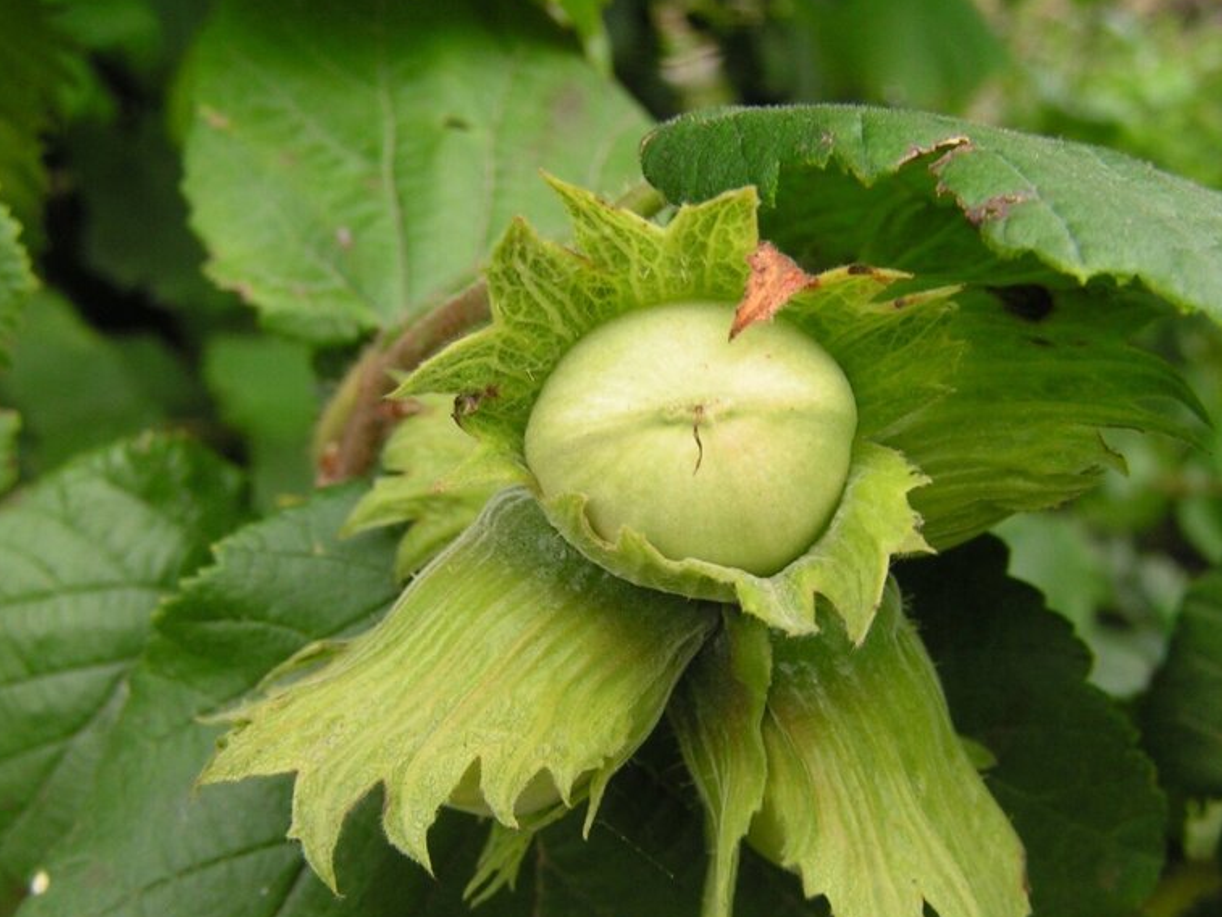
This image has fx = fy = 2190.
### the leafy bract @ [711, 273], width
0.027 metres.

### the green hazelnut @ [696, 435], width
0.017 metres.

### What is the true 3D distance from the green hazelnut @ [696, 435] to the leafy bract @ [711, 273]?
0.010 metres.

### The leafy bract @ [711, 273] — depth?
0.118 metres.

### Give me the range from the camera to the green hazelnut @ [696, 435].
0.113 metres.

